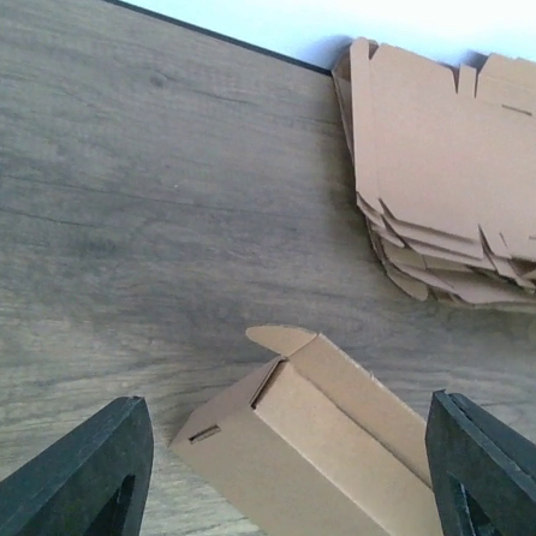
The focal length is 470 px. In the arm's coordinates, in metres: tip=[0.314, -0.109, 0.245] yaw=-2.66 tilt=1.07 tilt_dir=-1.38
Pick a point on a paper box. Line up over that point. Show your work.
Paper box: at (308, 445)
Spot straight below the gripper: (106, 504)
Error right in the picture ≈ 0.062 m
Error up in the picture ≈ 0.016 m
Picture right, in the arm's axes = (cos(yaw), sin(yaw)) = (cos(-2.66), sin(-2.66)) = (-0.886, -0.463)
Picture up, in the arm's axes = (-sin(yaw), cos(yaw)) = (0.463, -0.886)
Move = error right × picture right + error up × picture up = 0.062 × (-0.886, -0.463) + 0.016 × (0.463, -0.886) = (-0.048, -0.043) m
New position = tip + move = (0.314, -0.109) + (-0.048, -0.043) = (0.266, -0.152) m
Length of the move = √((-0.048)² + (-0.043)²) = 0.064 m
Lined up before moving (within 0.02 m)? 0.064 ≥ 0.02, so no
